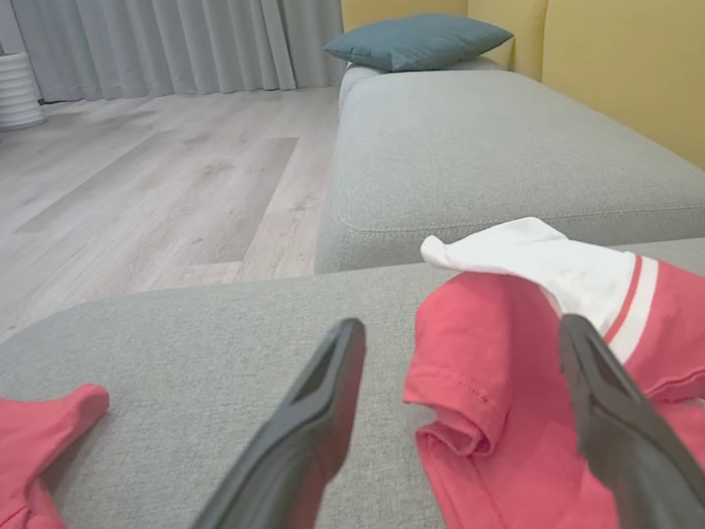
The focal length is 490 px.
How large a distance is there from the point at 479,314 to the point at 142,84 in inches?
156.84

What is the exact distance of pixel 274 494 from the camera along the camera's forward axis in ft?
0.226

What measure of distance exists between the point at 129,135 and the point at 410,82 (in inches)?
71.68

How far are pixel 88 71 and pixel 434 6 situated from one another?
2.427 m

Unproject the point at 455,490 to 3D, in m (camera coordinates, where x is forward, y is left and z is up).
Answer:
(0.201, -0.043, -0.096)

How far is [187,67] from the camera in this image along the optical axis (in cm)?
366.1

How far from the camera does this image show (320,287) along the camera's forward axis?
1.329 ft

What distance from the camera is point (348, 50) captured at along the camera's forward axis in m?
1.746

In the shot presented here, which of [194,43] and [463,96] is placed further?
[194,43]

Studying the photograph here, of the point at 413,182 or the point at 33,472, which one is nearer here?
the point at 33,472

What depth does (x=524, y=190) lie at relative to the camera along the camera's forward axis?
1.949ft

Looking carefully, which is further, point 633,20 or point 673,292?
point 633,20

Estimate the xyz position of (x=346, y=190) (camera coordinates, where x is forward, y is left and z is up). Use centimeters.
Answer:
(68.6, 0.5, 10.0)

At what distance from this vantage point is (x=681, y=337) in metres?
0.195

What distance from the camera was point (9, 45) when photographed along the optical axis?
3.462 meters

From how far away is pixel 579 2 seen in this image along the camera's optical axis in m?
1.158

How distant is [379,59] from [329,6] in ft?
7.075

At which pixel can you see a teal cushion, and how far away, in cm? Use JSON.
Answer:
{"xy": [417, 41], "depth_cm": 156.0}
